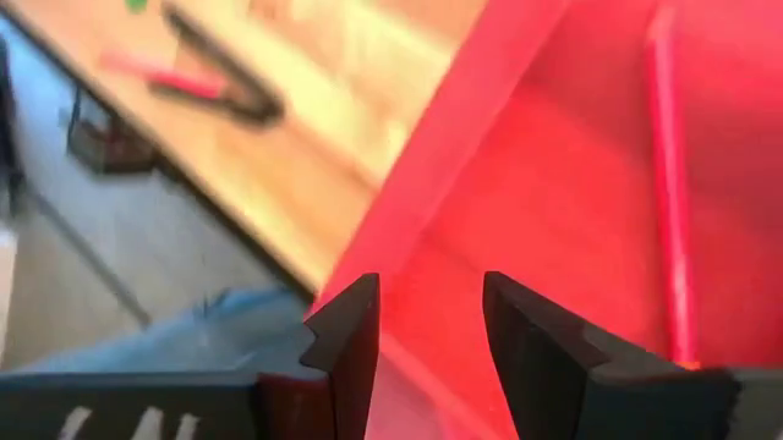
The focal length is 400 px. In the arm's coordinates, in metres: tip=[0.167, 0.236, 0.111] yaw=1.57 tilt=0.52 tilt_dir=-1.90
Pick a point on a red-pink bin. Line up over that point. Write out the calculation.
Red-pink bin: at (552, 183)
Spot straight below the gripper: (528, 215)
Gap right in the picture ≈ 0.011 m
Gap up in the picture ≈ 0.017 m
Picture right, in the arm's axes = (cos(yaw), sin(yaw)) = (cos(1.57), sin(1.57)) = (0.001, 1.000)
Picture up, in the arm's axes = (-sin(yaw), cos(yaw)) = (-1.000, 0.001)
Move = gap right × picture right + gap up × picture up = 0.011 × (0.001, 1.000) + 0.017 × (-1.000, 0.001) = (-0.017, 0.011) m
New position = tip + move = (0.167, 0.236) + (-0.017, 0.011) = (0.150, 0.247) m
Length of the move = √((-0.017)² + 0.011²) = 0.02025 m
Lined up to begin with (within 0.02 m)? 0.02025 ≥ 0.02, so no
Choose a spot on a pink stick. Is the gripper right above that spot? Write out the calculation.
Pink stick: at (667, 183)
Spot straight below the gripper: (528, 215)
Gap right in the picture ≈ 0.061 m
Gap up in the picture ≈ 0.020 m
Picture right, in the arm's axes = (cos(yaw), sin(yaw)) = (cos(1.57), sin(1.57)) = (0.001, 1.000)
Picture up, in the arm's axes = (-sin(yaw), cos(yaw)) = (-1.000, 0.001)
Move = gap right × picture right + gap up × picture up = 0.061 × (0.001, 1.000) + 0.020 × (-1.000, 0.001) = (-0.020, 0.061) m
New position = tip + move = (0.167, 0.236) + (-0.020, 0.061) = (0.147, 0.297) m
Length of the move = √((-0.020)² + 0.061²) = 0.064 m
Lined up (within 0.02 m)? 0.064 ≥ 0.02, so no
